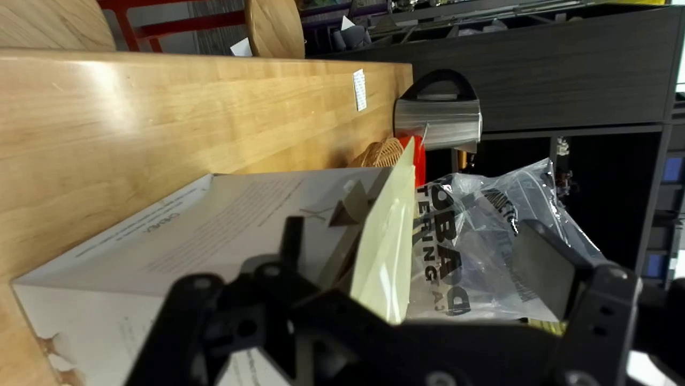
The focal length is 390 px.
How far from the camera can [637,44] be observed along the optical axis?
136.8 cm

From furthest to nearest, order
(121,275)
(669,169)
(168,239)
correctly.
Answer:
(669,169) → (168,239) → (121,275)

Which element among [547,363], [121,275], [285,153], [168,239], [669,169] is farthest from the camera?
[669,169]

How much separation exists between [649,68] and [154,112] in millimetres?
1692

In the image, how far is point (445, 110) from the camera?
3.410 ft

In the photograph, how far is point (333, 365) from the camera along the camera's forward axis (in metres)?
0.102

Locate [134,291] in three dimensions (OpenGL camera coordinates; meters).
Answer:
(-0.086, -0.041, -0.162)

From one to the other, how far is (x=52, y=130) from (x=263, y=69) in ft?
0.757

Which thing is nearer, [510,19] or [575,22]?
[575,22]

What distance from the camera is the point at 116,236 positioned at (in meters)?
0.228

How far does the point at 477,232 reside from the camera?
0.666 meters

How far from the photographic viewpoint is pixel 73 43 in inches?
20.95

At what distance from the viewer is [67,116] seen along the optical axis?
0.209 meters

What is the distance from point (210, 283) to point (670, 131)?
186.2 centimetres

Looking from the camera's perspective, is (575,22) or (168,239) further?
(575,22)

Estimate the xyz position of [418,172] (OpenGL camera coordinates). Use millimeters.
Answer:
(183, 50, -947)

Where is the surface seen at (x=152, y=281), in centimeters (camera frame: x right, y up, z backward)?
(-8.3, -3.8, -17.0)

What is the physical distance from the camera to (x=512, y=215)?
66.2 centimetres

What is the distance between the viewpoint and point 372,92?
83.8 centimetres

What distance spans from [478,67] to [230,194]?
1500 millimetres

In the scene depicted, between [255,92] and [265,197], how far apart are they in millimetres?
171

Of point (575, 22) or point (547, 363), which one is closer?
point (547, 363)

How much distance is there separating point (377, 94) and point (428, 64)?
2.719ft
